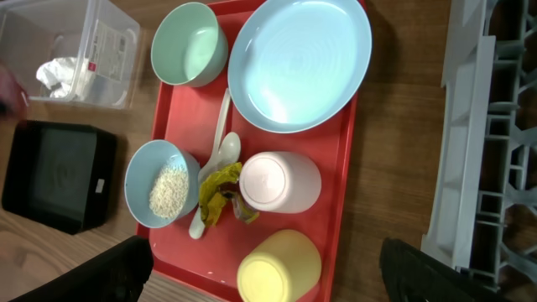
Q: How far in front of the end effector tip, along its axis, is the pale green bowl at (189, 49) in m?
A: Roughly 0.384m ahead of the tips.
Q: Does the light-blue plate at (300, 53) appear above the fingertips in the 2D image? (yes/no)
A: Yes.
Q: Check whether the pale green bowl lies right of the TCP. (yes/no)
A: No.
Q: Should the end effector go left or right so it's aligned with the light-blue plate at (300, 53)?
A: Going by the photo, right.
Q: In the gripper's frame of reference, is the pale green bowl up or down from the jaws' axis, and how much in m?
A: It's 0.038m up.
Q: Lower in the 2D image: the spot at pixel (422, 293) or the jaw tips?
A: The spot at pixel (422, 293) is lower in the 2D image.
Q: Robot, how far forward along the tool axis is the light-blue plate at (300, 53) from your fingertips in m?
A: About 0.296m, forward only.
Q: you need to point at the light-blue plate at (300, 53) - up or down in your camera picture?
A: Up, toward the light-blue plate at (300, 53).
